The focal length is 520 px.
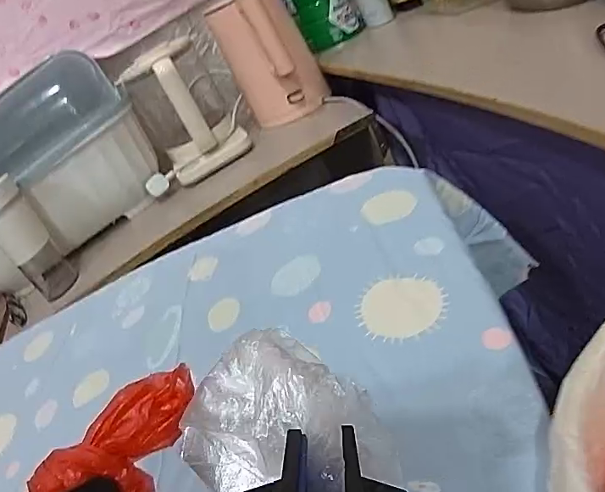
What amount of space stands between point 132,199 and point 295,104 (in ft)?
1.049

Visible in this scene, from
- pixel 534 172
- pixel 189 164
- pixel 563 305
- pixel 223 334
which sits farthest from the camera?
pixel 189 164

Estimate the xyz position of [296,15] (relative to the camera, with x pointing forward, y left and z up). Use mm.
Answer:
(942, 15, 443)

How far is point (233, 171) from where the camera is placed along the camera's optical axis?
2.736 ft

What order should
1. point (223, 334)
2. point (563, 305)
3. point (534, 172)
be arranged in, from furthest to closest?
1. point (563, 305)
2. point (534, 172)
3. point (223, 334)

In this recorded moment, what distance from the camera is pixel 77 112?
0.813 meters

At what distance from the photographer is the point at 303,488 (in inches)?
3.63

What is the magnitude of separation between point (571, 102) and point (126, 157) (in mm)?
666

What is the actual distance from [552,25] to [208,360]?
0.621m

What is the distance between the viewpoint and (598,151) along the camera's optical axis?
0.498 metres

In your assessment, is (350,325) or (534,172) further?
(534,172)

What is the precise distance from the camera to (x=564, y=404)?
0.228 m

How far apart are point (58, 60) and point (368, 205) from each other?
65.1cm

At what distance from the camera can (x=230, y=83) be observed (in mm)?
954

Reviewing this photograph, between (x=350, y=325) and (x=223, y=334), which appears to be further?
(x=223, y=334)

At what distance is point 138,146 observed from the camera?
33.41 inches

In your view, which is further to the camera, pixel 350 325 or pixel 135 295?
pixel 135 295

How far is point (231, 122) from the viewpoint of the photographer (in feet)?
2.967

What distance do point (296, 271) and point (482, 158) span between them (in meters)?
0.417

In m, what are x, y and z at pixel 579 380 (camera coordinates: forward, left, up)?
(0.236, -0.142, -0.065)

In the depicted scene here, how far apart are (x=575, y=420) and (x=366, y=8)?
3.079 ft

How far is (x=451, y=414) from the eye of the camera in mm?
288

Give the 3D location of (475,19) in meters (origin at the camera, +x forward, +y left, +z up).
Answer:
(0.772, -0.275, 0.378)
